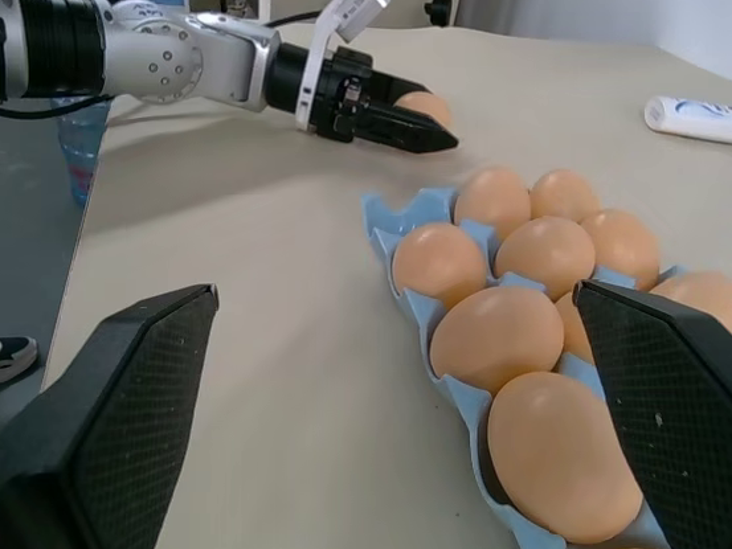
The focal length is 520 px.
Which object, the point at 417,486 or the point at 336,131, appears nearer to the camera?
the point at 417,486

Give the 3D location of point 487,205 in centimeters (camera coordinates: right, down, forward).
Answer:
(6.4, -3.6, 27.3)

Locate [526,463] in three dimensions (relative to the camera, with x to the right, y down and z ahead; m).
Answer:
(0.050, 0.059, 0.162)

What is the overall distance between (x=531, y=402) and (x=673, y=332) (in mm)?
104

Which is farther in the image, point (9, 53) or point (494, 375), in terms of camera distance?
point (9, 53)

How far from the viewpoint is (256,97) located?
38.0 cm

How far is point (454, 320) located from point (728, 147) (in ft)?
1.55

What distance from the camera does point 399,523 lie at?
18.5 cm

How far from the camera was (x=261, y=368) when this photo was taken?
0.761 ft

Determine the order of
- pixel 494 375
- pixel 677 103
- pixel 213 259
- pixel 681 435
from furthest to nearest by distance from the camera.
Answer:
pixel 677 103 → pixel 213 259 → pixel 494 375 → pixel 681 435

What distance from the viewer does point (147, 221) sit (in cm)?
30.6

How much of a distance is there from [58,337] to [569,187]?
269 millimetres

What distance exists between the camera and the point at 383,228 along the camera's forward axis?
272 millimetres

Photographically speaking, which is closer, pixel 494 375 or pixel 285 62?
pixel 494 375

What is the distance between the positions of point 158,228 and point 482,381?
8.21 inches

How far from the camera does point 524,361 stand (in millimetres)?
189

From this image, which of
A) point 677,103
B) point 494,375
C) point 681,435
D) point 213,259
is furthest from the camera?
point 677,103

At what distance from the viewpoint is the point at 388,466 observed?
0.20 metres

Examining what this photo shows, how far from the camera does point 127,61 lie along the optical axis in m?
0.32

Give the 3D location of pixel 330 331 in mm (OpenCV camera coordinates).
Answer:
(-17, 28, 256)

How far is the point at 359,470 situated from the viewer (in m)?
0.20

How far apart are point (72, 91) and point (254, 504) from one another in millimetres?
279
